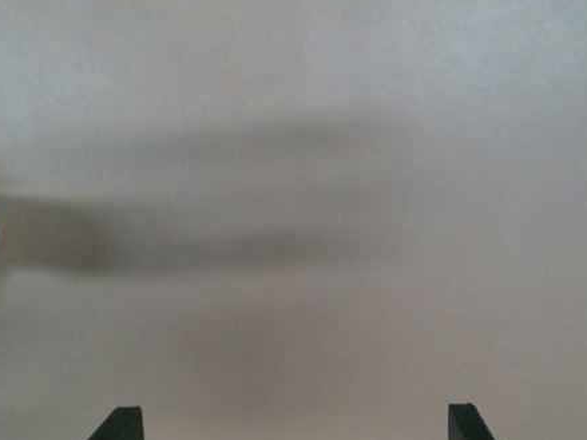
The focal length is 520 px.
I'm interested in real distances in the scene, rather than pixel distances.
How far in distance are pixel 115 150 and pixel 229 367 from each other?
24.9 cm

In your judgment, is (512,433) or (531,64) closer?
(531,64)

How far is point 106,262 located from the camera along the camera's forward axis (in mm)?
545

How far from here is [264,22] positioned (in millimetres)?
456

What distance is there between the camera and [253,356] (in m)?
0.544

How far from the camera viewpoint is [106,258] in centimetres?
54.4

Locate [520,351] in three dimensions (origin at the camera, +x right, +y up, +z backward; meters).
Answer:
(0.223, -0.129, -0.491)

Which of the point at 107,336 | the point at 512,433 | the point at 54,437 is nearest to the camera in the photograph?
the point at 512,433

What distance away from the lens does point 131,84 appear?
49.2 cm

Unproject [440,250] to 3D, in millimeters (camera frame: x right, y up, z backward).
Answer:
(139, -29, -479)

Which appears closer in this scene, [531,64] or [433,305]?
[531,64]

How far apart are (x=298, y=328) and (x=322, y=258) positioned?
0.262 feet

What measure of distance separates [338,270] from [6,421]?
0.443 meters

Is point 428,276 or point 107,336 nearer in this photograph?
point 428,276

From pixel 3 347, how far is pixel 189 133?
0.335 m

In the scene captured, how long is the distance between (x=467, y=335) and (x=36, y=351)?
0.466 meters

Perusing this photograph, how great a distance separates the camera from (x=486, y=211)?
0.462 metres

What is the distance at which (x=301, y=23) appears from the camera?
17.72 inches

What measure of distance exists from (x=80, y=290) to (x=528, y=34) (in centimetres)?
49.9

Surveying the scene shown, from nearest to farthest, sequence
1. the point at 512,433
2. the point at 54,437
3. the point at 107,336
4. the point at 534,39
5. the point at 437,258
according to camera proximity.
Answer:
the point at 534,39
the point at 437,258
the point at 512,433
the point at 107,336
the point at 54,437

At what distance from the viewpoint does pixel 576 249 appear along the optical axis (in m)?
0.455

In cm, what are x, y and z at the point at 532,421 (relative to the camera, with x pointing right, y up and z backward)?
(24.5, -20.7, -50.8)

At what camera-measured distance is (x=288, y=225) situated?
500 mm
